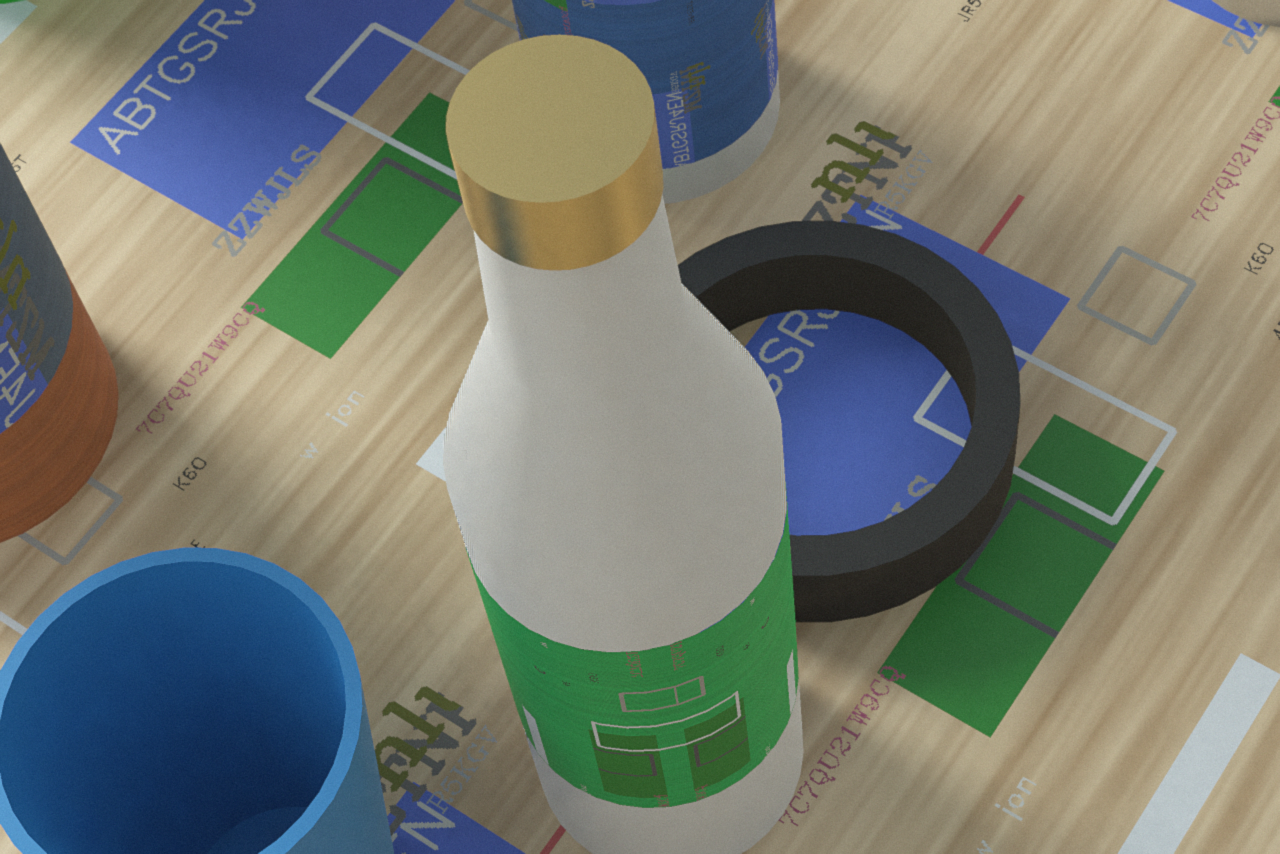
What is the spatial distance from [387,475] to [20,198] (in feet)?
0.362

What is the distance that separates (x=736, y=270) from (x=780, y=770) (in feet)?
0.421

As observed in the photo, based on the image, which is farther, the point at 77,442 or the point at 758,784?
the point at 77,442

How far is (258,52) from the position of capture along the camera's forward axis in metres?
0.657

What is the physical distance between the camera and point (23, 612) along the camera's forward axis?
57.5cm

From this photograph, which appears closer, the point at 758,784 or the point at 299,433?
the point at 758,784

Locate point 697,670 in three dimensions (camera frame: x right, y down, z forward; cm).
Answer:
(1.1, 4.5, 44.3)

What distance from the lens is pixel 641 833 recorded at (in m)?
0.508

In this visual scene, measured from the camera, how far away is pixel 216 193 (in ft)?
2.079

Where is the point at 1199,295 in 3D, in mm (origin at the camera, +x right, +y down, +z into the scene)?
(137, -32, 592)

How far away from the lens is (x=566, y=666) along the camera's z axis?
0.440 meters

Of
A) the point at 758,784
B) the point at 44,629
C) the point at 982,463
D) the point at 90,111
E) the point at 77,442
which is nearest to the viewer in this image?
the point at 44,629

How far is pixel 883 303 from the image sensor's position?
58.9cm

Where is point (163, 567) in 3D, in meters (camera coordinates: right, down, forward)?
(-0.091, 0.027, 0.461)

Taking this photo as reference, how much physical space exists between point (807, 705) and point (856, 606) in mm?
25

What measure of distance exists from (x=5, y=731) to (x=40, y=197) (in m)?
0.227

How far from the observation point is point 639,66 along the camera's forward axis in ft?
1.875

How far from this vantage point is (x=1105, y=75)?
629 millimetres

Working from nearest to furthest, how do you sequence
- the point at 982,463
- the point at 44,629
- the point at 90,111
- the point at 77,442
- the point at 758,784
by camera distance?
the point at 44,629 → the point at 758,784 → the point at 982,463 → the point at 77,442 → the point at 90,111

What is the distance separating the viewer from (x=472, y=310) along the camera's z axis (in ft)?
1.995

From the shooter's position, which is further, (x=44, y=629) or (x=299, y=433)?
(x=299, y=433)

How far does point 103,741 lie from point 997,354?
0.220 meters

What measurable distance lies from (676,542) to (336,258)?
0.783ft
